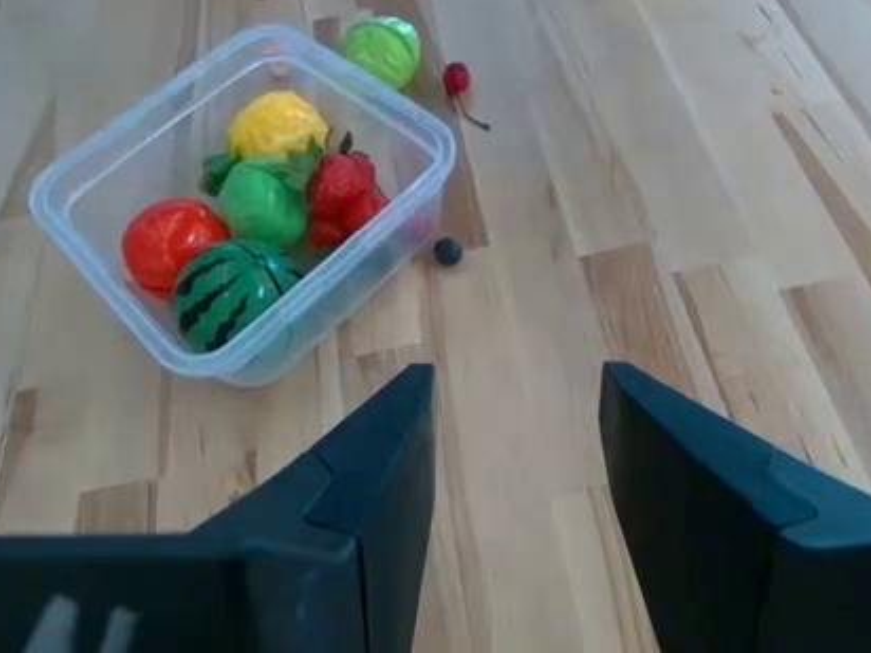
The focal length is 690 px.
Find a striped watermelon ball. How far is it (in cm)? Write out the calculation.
Pixel: (239, 275)
Edge pixels: (180, 328), (273, 247)
Size in the image = sqrt((273 - 180)^2 + (328 - 247)^2) = 123 px
Physical size: about 5.8 cm
Depth = focal length * physical size / size in the image = 690 * 5.8 / 123 = 32.5 cm
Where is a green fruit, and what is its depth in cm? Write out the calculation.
Pixel: (379, 39)
Edge pixels: (354, 26), (417, 65)
Size in the image = sqrt((417 - 354)^2 + (65 - 26)^2) = 74 px
Physical size: about 4.8 cm
Depth = focal length * physical size / size in the image = 690 * 4.8 / 74 = 44.8 cm
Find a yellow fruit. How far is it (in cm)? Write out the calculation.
Pixel: (275, 125)
Edge pixels: (231, 124), (326, 124)
Size in the image = 326 - 231 = 95 px
Physical size: about 5.6 cm
Depth = focal length * physical size / size in the image = 690 * 5.6 / 95 = 40.7 cm
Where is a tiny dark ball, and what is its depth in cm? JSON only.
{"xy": [445, 248], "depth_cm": 38.1}
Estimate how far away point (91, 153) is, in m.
0.388
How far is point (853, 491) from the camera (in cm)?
6.5
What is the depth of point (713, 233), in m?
0.373
